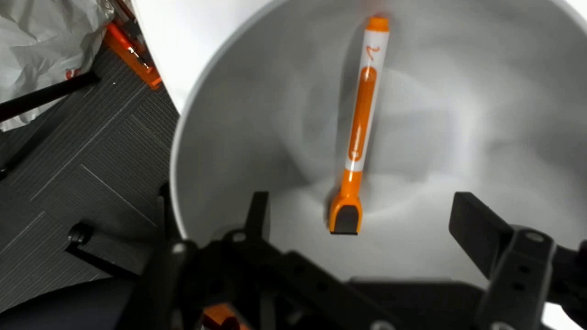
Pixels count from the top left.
Where along the depth axis is the surface at 209,188, counting from the camera?
(A) 35.6 cm (B) 22.3 cm (C) 13.9 cm
(C) 13.9 cm
How far are the surface at 387,252 and the surface at 453,27 from each other?
(A) 6.7 cm (B) 12.2 cm
(B) 12.2 cm
Can you tell how far the surface at 387,252 is from the camera?
(A) 19.6 cm (B) 37.2 cm (C) 134.0 cm (D) 70.6 cm
(A) 19.6 cm
which one is more distant the surface at 134,168 or the surface at 495,218
(A) the surface at 495,218 (B) the surface at 134,168
(B) the surface at 134,168
Depth reading at the surface at 429,178?
(A) 19.2 cm (B) 28.7 cm (C) 12.9 cm
(A) 19.2 cm
I'm trying to figure out if the surface at 453,27 or the surface at 558,273 is closer to the camera. Which?
(A) the surface at 453,27 (B) the surface at 558,273
(B) the surface at 558,273
Could you tell me how far apart the surface at 558,273 and the surface at 134,168 really are?
(A) 107.5 cm (B) 460.3 cm (C) 51.9 cm (D) 222.4 cm
(A) 107.5 cm
Give me the direct distance from the surface at 495,218 to the surface at 209,188.
(A) 11.4 cm (B) 20.9 cm
(A) 11.4 cm
